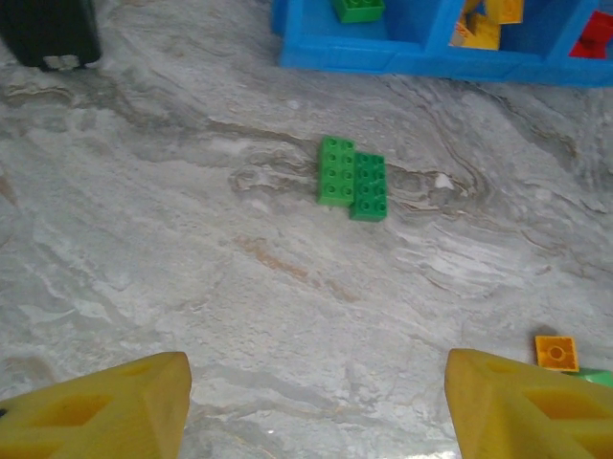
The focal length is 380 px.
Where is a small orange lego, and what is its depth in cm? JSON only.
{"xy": [556, 351], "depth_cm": 37.0}
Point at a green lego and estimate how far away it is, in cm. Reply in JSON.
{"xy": [369, 207], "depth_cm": 35.0}
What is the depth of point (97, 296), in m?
0.295
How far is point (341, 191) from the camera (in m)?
0.350
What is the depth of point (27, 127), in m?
0.315
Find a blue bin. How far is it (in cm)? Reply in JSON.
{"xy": [407, 42], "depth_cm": 39.8}
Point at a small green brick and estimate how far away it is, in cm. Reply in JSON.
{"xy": [337, 152], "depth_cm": 36.0}
